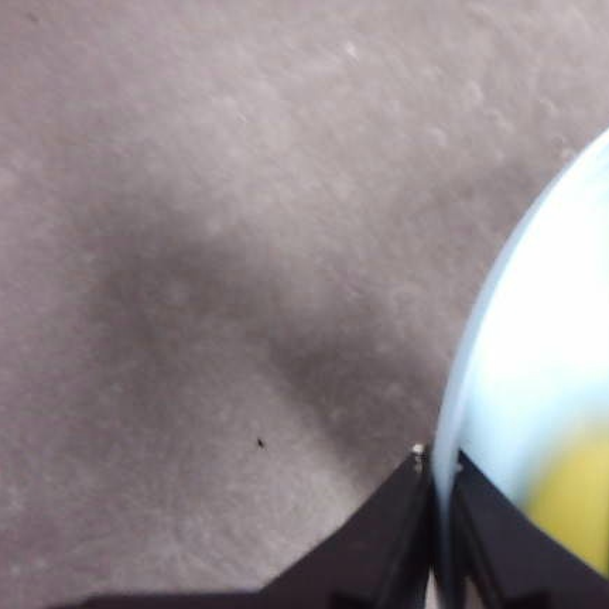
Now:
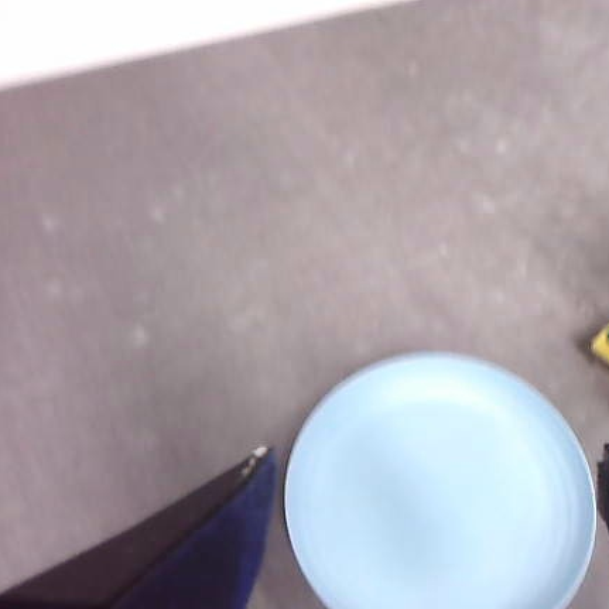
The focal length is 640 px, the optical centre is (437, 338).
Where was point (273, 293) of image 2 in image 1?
[58, 127]
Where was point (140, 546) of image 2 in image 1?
on the gripper
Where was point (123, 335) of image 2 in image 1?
out of view
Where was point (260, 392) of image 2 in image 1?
[40, 307]
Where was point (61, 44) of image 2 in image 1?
out of view
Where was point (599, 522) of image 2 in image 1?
on the gripper
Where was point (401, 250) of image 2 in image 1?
[281, 55]
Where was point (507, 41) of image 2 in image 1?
out of view
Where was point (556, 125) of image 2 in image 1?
out of view
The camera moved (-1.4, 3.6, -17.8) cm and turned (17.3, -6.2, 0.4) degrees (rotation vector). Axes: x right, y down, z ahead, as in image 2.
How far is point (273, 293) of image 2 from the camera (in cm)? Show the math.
Same point in image 1: (58, 127)
Lens distortion: small
Corrected for the turn = (58, 127) rotated by (-17.3, 6.2, -0.4) degrees = (161, 335)
Disparity in x = 161 - 273 = -112 px
Pixels from centre = 161 - 437 = -276 px
Depth = (focal length * move right - pixels from centre * move ahead) / disparity = (640 * (-1.4) - (-276) * (-17.8)) / (-112) = (-896 - 4912.8) / (-112) = -5808.8 / (-112) = 51.9 cm
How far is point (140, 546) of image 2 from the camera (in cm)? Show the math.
Same point in image 1: it moves with the camera, so can't triangulate
Estimated depth ~ 7.6 cm
